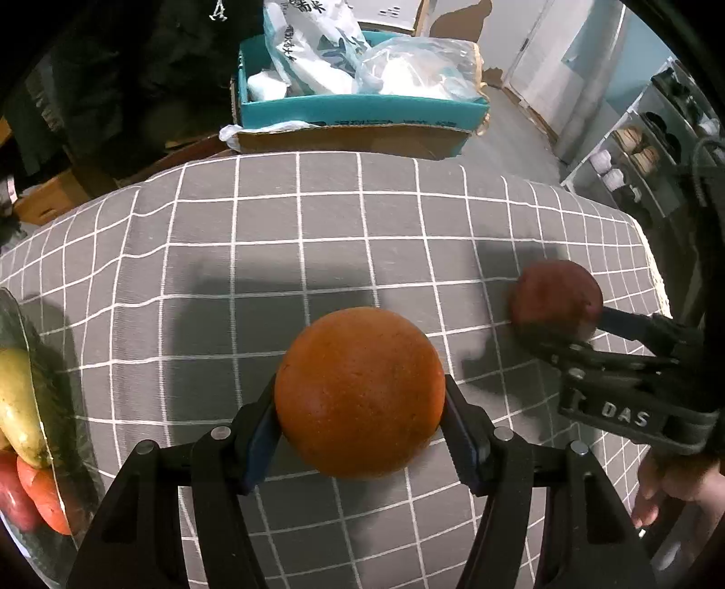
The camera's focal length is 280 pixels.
Between the point at <141, 390> and the point at <175, 262>, which is at greater depth?
Answer: the point at <175, 262>
From the camera, how far is the point at <444, 319>?
Answer: approximately 17.0 centimeters
How far into the scene is the point at <387, 452>, counting from the camera?
Answer: approximately 7.6 centimeters
Compare the depth of the point at <305, 128> and the point at <180, 406>. Which is farther?
Answer: the point at <305, 128>
distance from camera to the point at <497, 301>?
Answer: approximately 18.1 centimeters
The point at <175, 262> to the point at <305, 128>, how far?
Answer: approximately 23.6 centimeters
